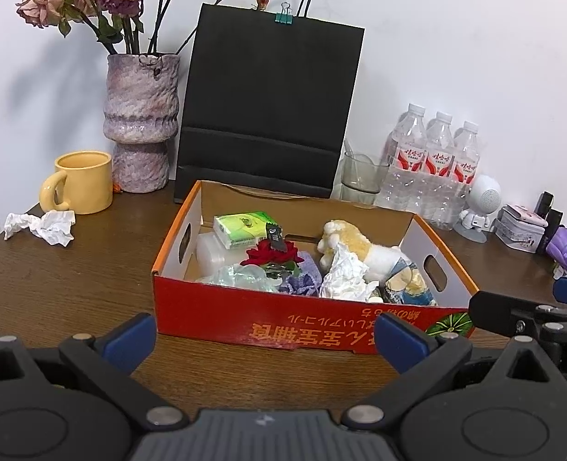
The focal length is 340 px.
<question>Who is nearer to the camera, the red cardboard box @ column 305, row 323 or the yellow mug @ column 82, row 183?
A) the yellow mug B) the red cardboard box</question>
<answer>B) the red cardboard box</answer>
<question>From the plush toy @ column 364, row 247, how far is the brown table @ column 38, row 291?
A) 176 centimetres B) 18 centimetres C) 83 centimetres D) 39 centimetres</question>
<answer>D) 39 centimetres</answer>
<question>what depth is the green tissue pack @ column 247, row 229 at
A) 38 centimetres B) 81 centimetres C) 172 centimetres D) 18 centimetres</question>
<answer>A) 38 centimetres</answer>
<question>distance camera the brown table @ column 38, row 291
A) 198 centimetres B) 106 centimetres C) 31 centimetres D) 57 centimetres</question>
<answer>C) 31 centimetres</answer>
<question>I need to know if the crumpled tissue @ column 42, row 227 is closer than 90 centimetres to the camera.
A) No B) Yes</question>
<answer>B) Yes</answer>
